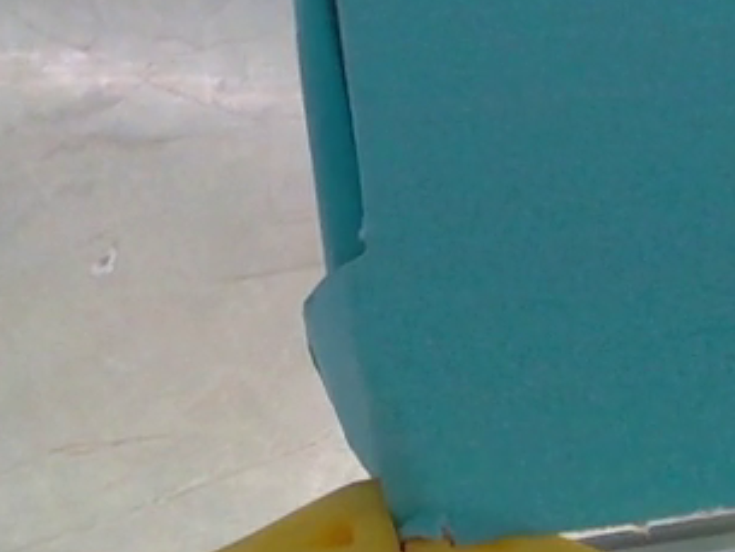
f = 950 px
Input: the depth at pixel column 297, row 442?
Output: Approximately 0.311m
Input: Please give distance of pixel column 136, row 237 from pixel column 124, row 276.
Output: Approximately 0.013m
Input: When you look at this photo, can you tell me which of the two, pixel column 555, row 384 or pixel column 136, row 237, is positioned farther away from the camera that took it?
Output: Pixel column 136, row 237
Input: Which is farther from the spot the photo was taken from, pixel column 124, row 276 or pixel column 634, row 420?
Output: Pixel column 124, row 276
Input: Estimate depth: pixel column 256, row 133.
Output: Approximately 0.226m
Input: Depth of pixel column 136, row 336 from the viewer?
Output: Approximately 0.259m
